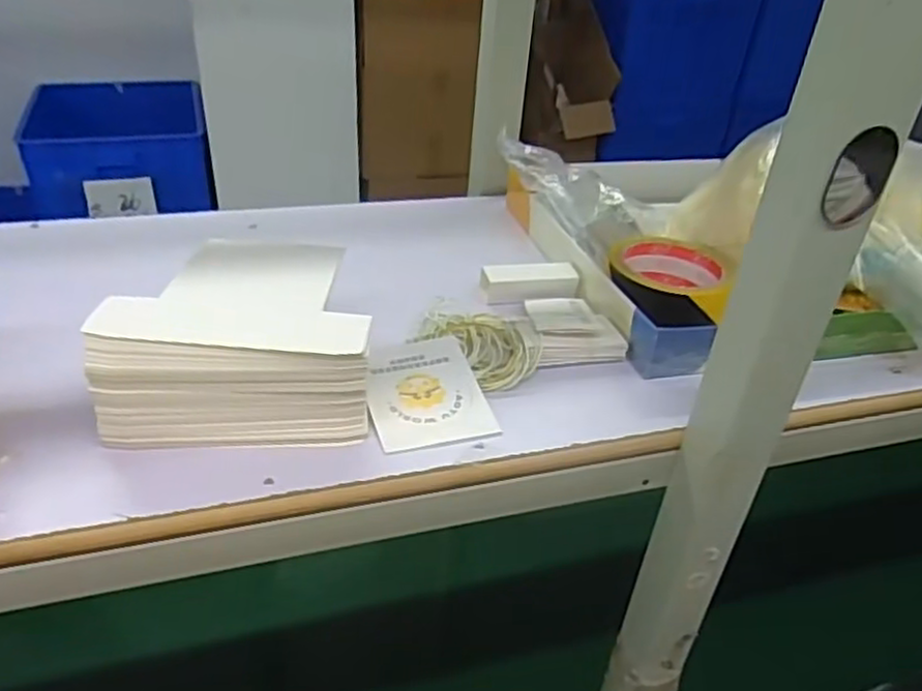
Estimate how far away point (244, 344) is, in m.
0.40
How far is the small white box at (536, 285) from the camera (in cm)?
56.7
